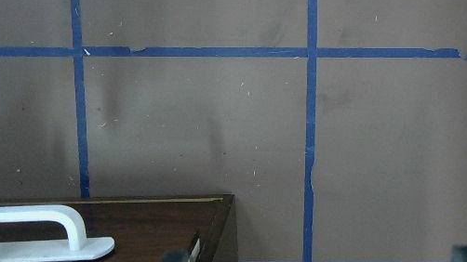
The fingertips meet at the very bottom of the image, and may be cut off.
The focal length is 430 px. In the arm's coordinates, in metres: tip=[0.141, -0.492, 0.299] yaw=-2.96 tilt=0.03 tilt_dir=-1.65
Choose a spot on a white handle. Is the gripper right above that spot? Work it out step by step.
White handle: at (62, 215)
Where the gripper would land: (296, 133)
Gap right in the image: about -0.190 m
Gap up in the image: about -0.042 m
Image right, in the arm's axes = (cos(yaw), sin(yaw)) = (cos(-2.96), sin(-2.96)) = (-0.984, -0.181)
Image up, in the arm's axes = (-sin(yaw), cos(yaw)) = (0.181, -0.984)
Move = gap right * image right + gap up * image up = -0.190 * (-0.984, -0.181) + (-0.042) * (0.181, -0.984) = (0.179, 0.076) m
Goal = tip + move = (0.141, -0.492) + (0.179, 0.076) = (0.320, -0.416) m
Distance to move = sqrt(0.179^2 + 0.076^2) = 0.194 m
Lined up (within 0.02 m)? 0.194 >= 0.02, so no
